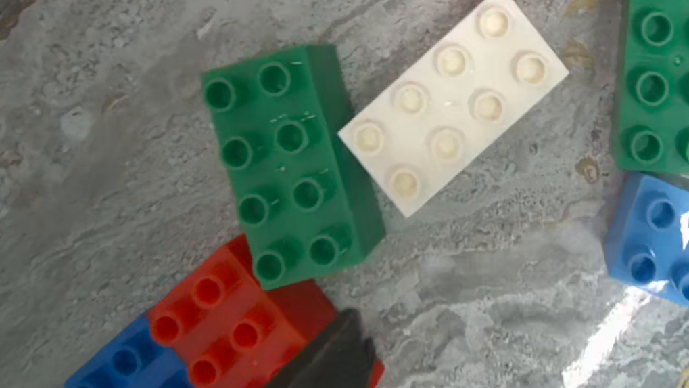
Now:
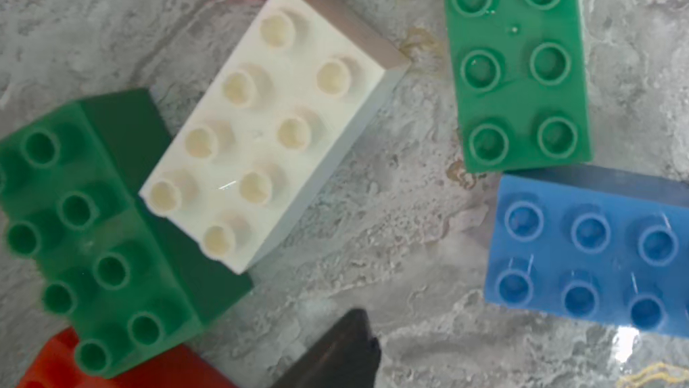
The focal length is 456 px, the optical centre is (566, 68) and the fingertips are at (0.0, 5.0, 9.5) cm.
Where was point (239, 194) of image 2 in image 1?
[427, 148]
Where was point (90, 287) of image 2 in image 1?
[276, 205]
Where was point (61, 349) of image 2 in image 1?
[229, 256]
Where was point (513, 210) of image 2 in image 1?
[656, 204]
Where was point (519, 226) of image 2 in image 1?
[655, 218]
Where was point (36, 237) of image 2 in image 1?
[248, 153]
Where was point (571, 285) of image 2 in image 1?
out of view
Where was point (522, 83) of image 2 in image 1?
[680, 104]
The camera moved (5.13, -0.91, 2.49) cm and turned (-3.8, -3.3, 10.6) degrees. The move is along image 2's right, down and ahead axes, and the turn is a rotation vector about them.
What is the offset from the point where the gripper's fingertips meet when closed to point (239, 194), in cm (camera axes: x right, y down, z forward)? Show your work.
Match in image 1: (427, 148)
Lens distortion: small
Without the rotation = (427, 148) rotated by (3.8, 3.3, -10.6) degrees = (470, 137)
Parallax in x = 470 − 239 = 231 px
Pixels from centre = 470 − 566 = -96 px
Depth = (focal length × move right − pixels from centre × move ahead) / parallax = (456 × 5.13 − (-96) × 2.49) / 231 = (2339.28 − (-239.04)) / 231 = 2578.32 / 231 = 11.2 cm
Right of the camera ≈ -8.1 cm
Down from the camera ≈ 2.9 cm
From the fingertips = (right, down, depth) − fingertips = (-8.1, 2.9, 11.2) − (0.0, 5.0, 9.5) = (-8.1, -2.1, 1.7) cm
If I closed now, would that point be between the fingertips? no
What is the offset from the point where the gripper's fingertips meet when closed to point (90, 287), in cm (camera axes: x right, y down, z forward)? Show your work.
Match in image 1: (276, 205)
Lens distortion: small
Without the rotation = (276, 205) rotated by (3.8, 3.3, -10.6) degrees = (342, 215)
Parallax in x = 342 − 90 = 252 px
Pixels from centre = 342 − 566 = -224 px
Depth = (focal length × move right − pixels from centre × move ahead) / parallax = (456 × 5.13 − (-224) × 2.49) / 252 = (2339.28 − (-557.76)) / 252 = 2897.04 / 252 = 11.5 cm
Right of the camera ≈ -12.1 cm
Down from the camera ≈ 5.2 cm
From the fingertips = (right, down, depth) − fingertips = (-12.1, 5.2, 11.5) − (0.0, 5.0, 9.5) = (-12.1, 0.2, 2.0) cm
If I closed now, would that point be between the fingertips? no
